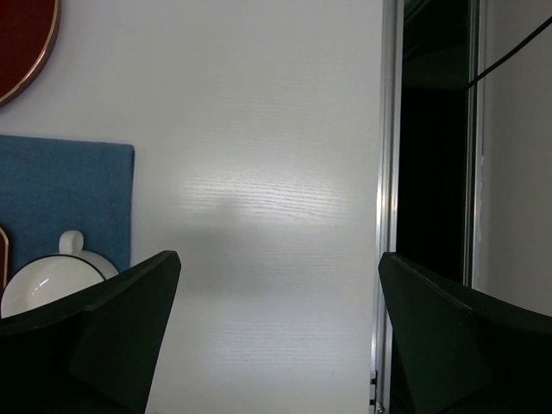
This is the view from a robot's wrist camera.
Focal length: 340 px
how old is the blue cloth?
Can't tell its age from a photo.

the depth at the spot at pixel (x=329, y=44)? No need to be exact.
43cm

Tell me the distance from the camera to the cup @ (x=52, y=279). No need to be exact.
35cm

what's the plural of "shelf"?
The plural is "shelves".

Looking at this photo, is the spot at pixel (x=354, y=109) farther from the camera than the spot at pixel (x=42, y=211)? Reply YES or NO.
YES

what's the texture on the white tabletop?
faint wood-grain lines

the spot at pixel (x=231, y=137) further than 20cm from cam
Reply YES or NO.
YES

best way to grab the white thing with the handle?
by its handle or rim, gently

